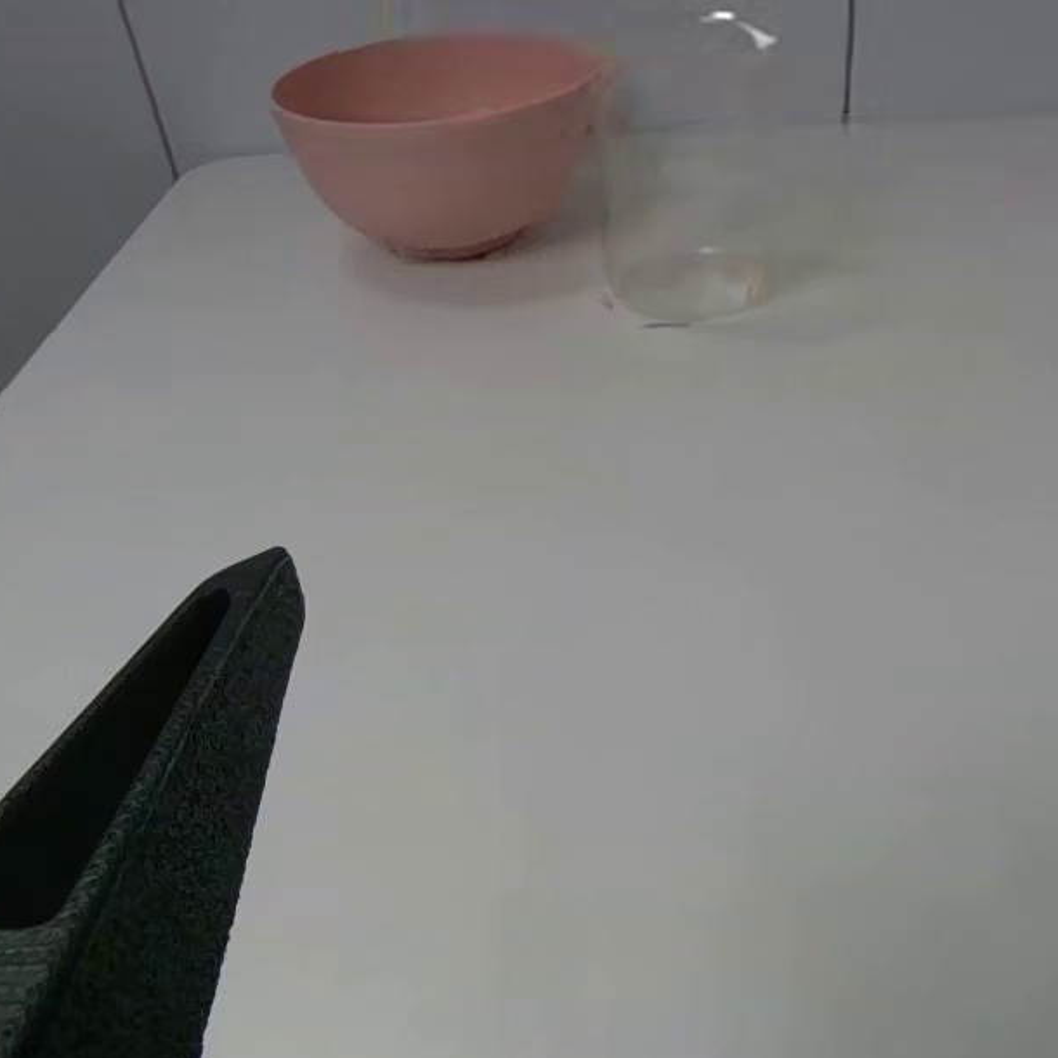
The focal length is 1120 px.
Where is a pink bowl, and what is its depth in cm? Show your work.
Pixel: (373, 132)
Edges: (288, 147), (581, 147)
Size in the image = 581 - 288 = 293 px
Physical size ≈ 12.9 cm
Depth = focal length * physical size / size in the image = 1120 * 12.9 / 293 = 49.3 cm
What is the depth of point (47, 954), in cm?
7.1
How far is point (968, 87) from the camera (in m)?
0.641
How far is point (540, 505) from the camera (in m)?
0.386
